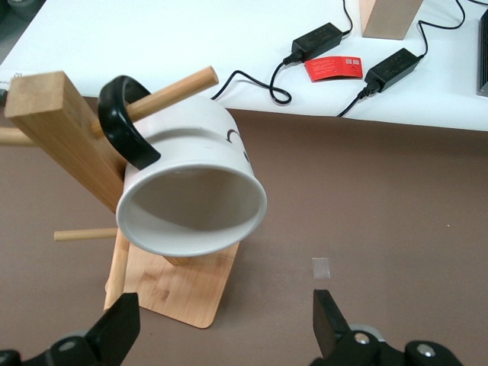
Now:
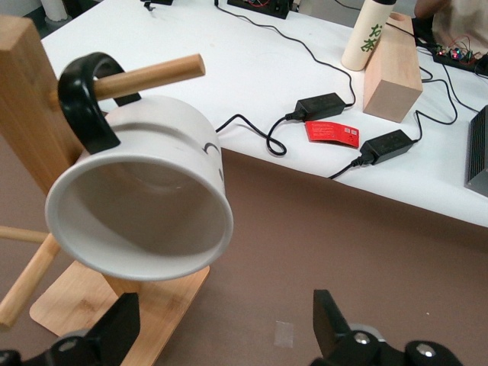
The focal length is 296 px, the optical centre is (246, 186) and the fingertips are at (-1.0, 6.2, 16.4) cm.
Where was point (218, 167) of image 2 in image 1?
[242, 150]
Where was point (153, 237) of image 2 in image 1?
[199, 218]
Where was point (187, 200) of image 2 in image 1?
[222, 186]
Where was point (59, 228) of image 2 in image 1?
[128, 231]
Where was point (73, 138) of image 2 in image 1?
[115, 154]
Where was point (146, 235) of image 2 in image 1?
[192, 217]
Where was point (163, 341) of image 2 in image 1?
[220, 293]
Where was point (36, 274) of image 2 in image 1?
[121, 268]
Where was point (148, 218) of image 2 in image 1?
[189, 203]
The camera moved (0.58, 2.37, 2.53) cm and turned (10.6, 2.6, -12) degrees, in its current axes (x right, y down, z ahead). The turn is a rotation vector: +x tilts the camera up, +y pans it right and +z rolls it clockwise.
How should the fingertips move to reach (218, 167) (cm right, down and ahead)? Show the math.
Same point in image 1: (242, 150)
Lens distortion: small
Without the rotation = (242, 150) rotated by (-10.6, -2.6, 12) degrees = (230, 203)
Disparity in y = 203 - 167 = 36 px
Pixels from centre = 203 - 186 = 17 px
Depth = (focal length * move down - pixels from centre * move ahead) / disparity = (296 * 2.37 - 17 * 2.53) / 36 = (701.52 - 43.01) / 36 = 658.51 / 36 = 18.3 cm
Right of the camera = (x - centre x) * depth / focal length = (218 - 246) * 18.3 / 296 = -1.7 cm
Down from the camera = (y - centre y) * depth / focal length = (167 - 186) * 18.3 / 296 = -1.2 cm
Offset = (right, down, depth) - fingertips = (-1.7, -1.2, 18.3) - (-1.0, 6.2, 16.4) = (-0.7, -7.4, 1.9) cm
Between the fingers? no
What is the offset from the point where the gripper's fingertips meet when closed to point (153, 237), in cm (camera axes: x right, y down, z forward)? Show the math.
Same point in image 1: (199, 218)
Lens distortion: small
Without the rotation = (199, 218) rotated by (-10.6, -2.6, 12) degrees = (171, 263)
Disparity in y = 263 - 237 = 26 px
Pixels from centre = 263 - 186 = 77 px
Depth = (focal length * move down - pixels from centre * move ahead) / disparity = (296 * 2.37 - 77 * 2.53) / 26 = (701.52 - 194.81) / 26 = 506.71 / 26 = 19.5 cm
Right of the camera = (x - centre x) * depth / focal length = (153 - 246) * 19.5 / 296 = -6.1 cm
Down from the camera = (y - centre y) * depth / focal length = (237 - 186) * 19.5 / 296 = 3.4 cm
Offset = (right, down, depth) - fingertips = (-6.1, 3.4, 19.5) - (-1.0, 6.2, 16.4) = (-5.1, -2.8, 3.1) cm
Between the fingers? no
